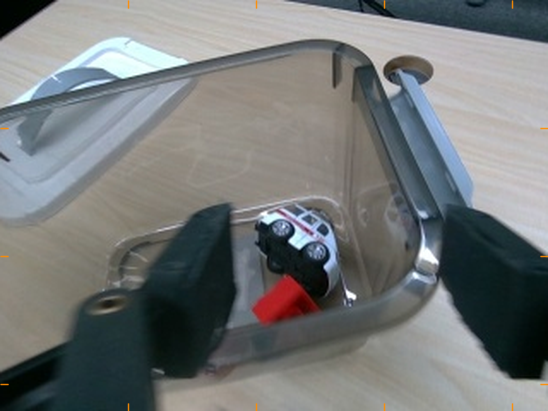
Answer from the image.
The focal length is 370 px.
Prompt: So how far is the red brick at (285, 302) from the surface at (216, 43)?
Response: 355 millimetres

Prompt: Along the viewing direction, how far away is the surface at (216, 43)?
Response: 456 millimetres

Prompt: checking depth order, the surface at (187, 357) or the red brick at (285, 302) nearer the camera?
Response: the surface at (187, 357)

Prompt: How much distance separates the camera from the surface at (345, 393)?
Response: 225 millimetres

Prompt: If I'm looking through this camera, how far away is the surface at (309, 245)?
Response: 232 millimetres

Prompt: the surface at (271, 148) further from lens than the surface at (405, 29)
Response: no

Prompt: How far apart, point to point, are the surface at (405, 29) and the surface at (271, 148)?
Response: 257 millimetres

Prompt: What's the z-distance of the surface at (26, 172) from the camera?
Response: 246 millimetres

